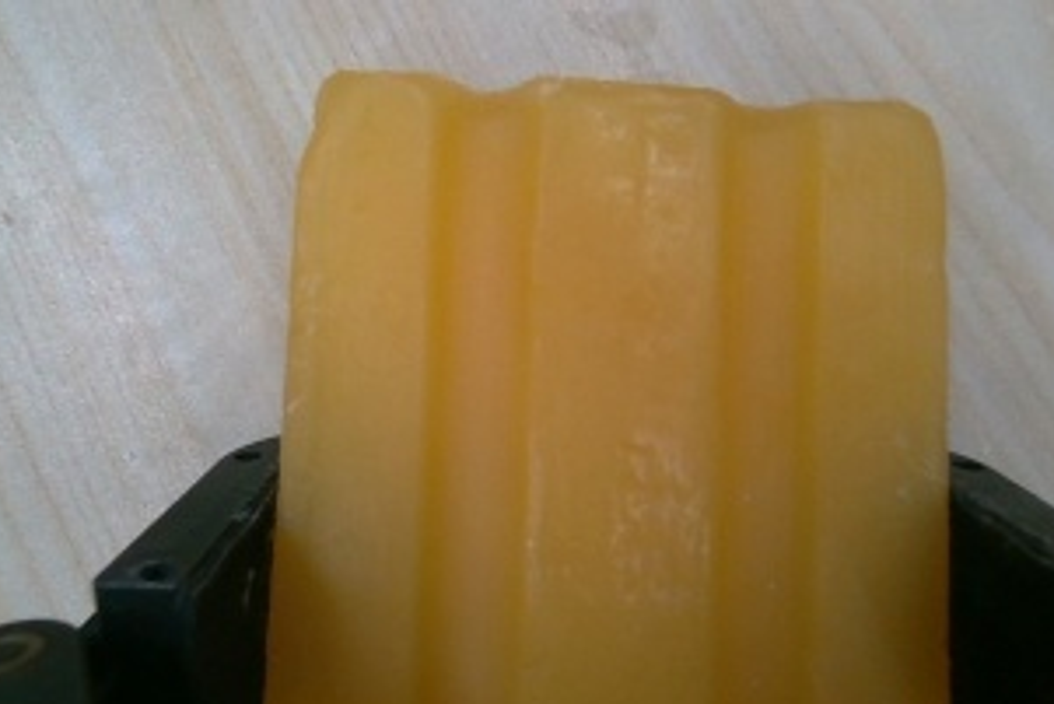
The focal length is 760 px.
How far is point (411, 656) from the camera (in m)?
0.07
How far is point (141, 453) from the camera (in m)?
0.11
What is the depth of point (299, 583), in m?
0.08
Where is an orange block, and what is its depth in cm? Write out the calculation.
Location: (607, 597)
Opposite edges: (285, 457), (943, 457)
Apparent span = 943 - 285 = 658 px
True span: about 6.7 cm
Distance = focal length * true span / apparent span = 760 * 6.7 / 658 = 7.7 cm
